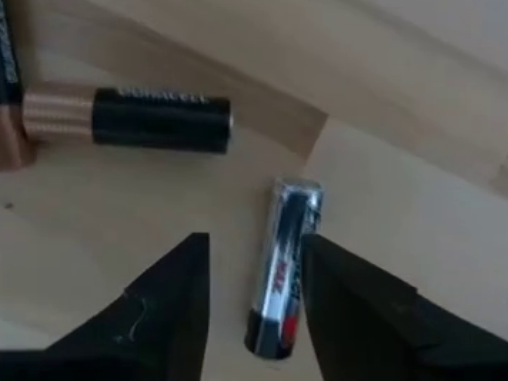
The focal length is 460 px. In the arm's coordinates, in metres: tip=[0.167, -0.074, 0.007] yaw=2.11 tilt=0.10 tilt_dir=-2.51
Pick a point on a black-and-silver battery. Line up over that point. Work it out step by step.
Black-and-silver battery: at (273, 321)
Spot straight below the gripper: (252, 221)
Error right in the image ≈ 0.005 m
Error up in the image ≈ -0.024 m
Image right, in the arm's axes = (cos(yaw), sin(yaw)) = (cos(2.11), sin(2.11)) = (-0.513, 0.858)
Image up, in the arm's axes = (-sin(yaw), cos(yaw)) = (-0.858, -0.513)
Move = error right × image right + error up × image up = 0.005 × (-0.513, 0.858) + (-0.024) × (-0.858, -0.513) = (0.018, 0.017) m
New position = tip + move = (0.167, -0.074) + (0.018, 0.017) = (0.185, -0.057) m
Distance to move = √(0.018² + 0.017²) = 0.025 m
Lined up already (within 0.02 m)? 0.025 ≥ 0.02, so no
